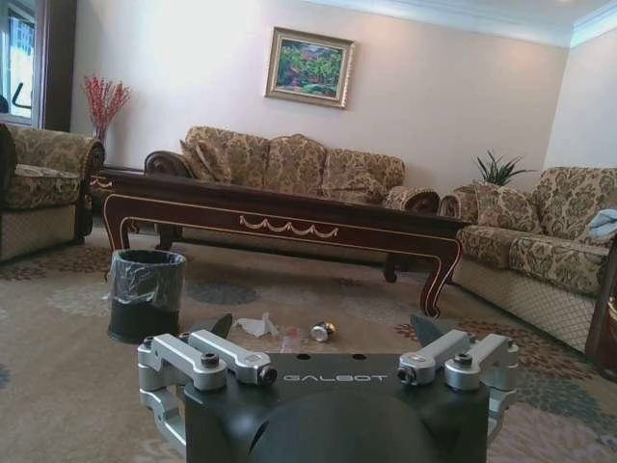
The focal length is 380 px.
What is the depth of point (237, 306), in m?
1.674
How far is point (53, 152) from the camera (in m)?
2.188
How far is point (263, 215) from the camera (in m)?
1.735
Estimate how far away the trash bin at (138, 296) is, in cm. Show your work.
True size ≈ 21.0 cm
Opposite edges: (110, 294), (179, 300)
Size in pixels = √((179 − 110)² + (300 − 294)²) = 69 px
Distance = focal length × true size / size in pixels = 380 × 21.0 / 69 = 115.7 cm
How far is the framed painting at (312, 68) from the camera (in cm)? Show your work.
True size ≈ 77.5 cm
Opposite edges: (270, 61), (349, 74)
Size in pixels = √((349 − 270)² + (74 − 61)²) = 80 px
Distance = focal length × true size / size in pixels = 380 × 77.5 / 80 = 368.1 cm
